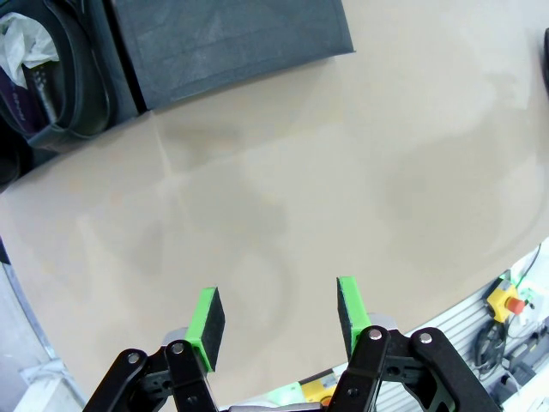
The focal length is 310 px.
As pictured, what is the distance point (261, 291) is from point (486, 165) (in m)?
0.393

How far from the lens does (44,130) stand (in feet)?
0.503

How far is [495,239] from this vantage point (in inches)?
17.33

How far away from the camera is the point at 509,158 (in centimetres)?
42.4

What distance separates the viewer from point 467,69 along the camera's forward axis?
0.382 m

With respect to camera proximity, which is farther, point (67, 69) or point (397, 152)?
point (397, 152)

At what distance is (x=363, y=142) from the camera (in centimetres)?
36.7

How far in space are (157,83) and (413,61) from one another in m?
0.326

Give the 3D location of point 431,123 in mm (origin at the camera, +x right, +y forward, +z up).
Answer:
(212, 382, 121)

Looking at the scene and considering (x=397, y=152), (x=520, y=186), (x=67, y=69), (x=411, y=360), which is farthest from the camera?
(x=520, y=186)

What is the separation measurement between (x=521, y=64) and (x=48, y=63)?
27.63 inches

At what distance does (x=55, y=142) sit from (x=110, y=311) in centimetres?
24.5

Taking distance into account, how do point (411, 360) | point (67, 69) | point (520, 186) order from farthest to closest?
1. point (520, 186)
2. point (67, 69)
3. point (411, 360)

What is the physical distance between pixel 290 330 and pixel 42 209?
35.1cm

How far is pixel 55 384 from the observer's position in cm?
109.4

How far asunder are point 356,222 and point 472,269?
0.798 feet

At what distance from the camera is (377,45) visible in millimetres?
351

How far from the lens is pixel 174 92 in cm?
25.9

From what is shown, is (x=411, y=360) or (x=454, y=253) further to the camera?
(x=454, y=253)

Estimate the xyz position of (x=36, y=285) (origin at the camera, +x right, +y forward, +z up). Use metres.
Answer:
(-0.315, 0.311, -0.097)

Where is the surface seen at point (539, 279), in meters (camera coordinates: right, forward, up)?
(0.671, 0.584, -0.175)

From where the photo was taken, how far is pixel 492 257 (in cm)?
44.5

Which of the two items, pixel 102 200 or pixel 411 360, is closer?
pixel 411 360
